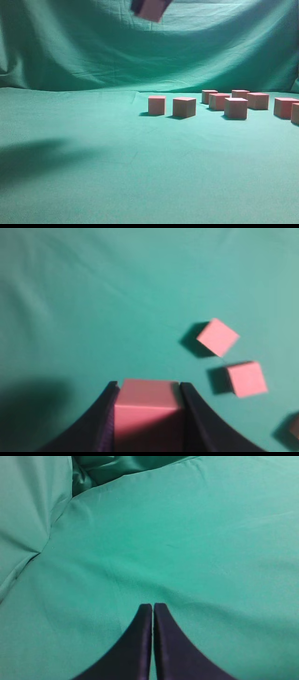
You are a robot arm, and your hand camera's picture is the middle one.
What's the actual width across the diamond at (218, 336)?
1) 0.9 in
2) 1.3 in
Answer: 2) 1.3 in
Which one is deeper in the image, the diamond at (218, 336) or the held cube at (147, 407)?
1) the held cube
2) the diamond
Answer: 2) the diamond
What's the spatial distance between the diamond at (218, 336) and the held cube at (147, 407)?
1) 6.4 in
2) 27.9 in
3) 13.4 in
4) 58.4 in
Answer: 1) 6.4 in
